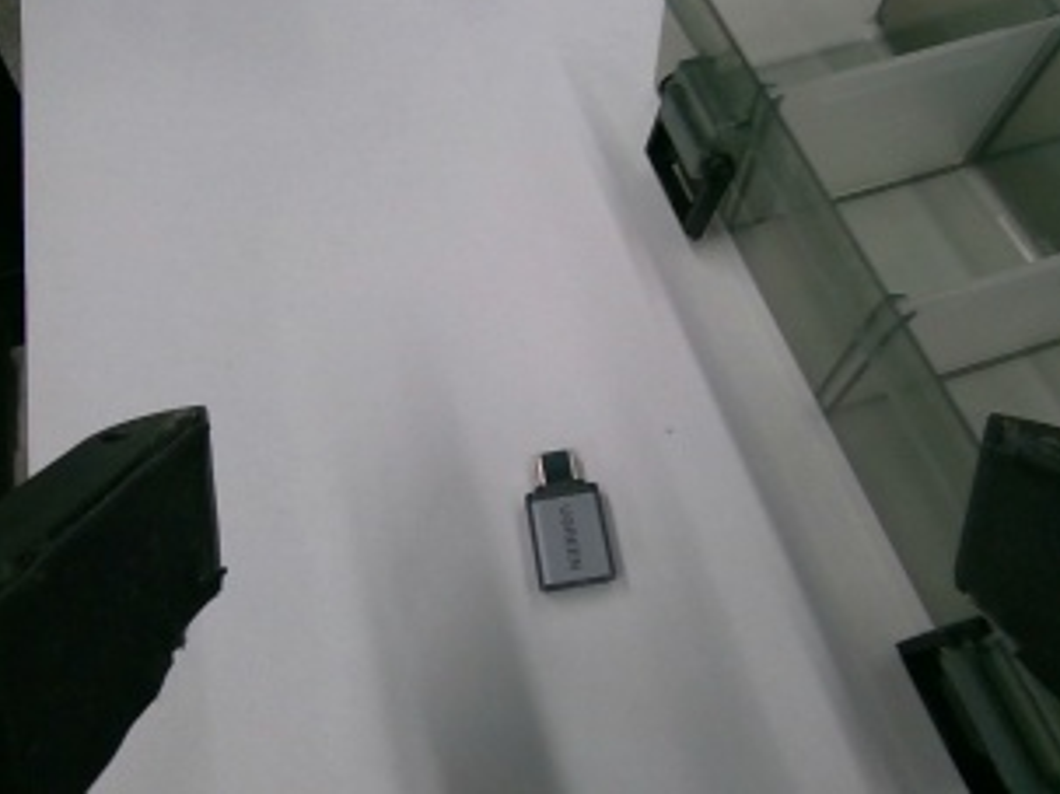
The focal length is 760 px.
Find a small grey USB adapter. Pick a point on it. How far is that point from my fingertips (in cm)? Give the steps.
Where the fingertips would meet: pixel (569, 432), depth ≈ 11.2 cm
Small grey USB adapter: pixel (564, 505), depth ≈ 14.5 cm
Forward = object depth - fingertip depth = 14.5 - 11.2 = 3.3 cm
Right of the fingertips ≈ 0.2 cm
Down from the fingertips ≈ 1.6 cm
Straight-line distance = √(forward² + right² + down²) = √(3.3² + 0.2² + 1.6²) = 3.7 cm
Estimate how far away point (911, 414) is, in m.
0.124
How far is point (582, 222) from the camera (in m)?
0.183
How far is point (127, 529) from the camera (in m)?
0.072
